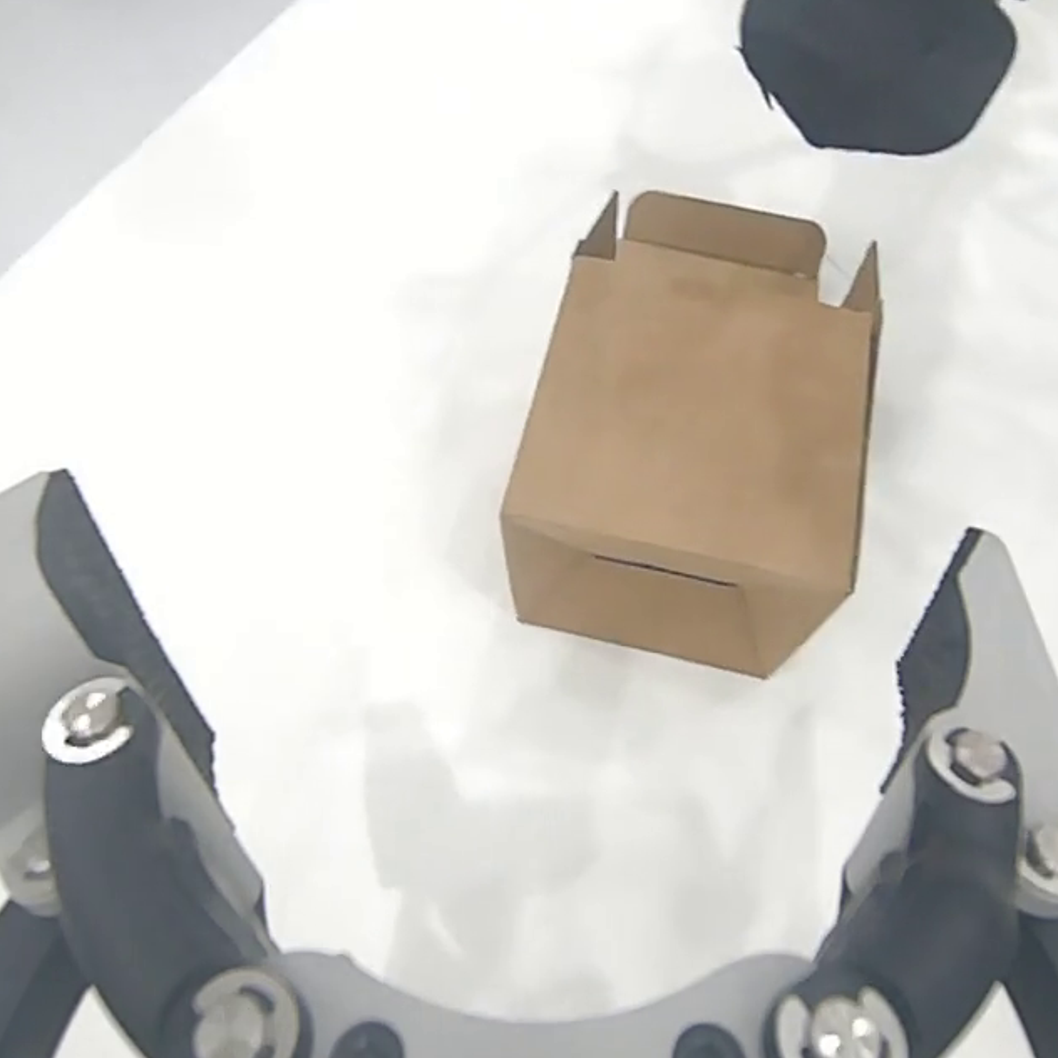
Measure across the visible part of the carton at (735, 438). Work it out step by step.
Actual size ≈ 8.1 cm
Edge pixels: (535, 391), (866, 469)
Size in pixels = √((866 - 535)² + (469 - 391)²) = 340 px
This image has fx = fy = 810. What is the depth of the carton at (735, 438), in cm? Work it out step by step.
Depth = focal length × actual size / size in pixels = 810 × 8.1 / 340 = 19.3 cm
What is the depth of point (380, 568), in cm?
26.4
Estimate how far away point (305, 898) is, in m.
0.219
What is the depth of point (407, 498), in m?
0.275
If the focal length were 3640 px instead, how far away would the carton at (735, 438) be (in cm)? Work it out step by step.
Depth = focal length × actual size / size in pixels = 3640 × 8.1 / 340 = 86.7 cm
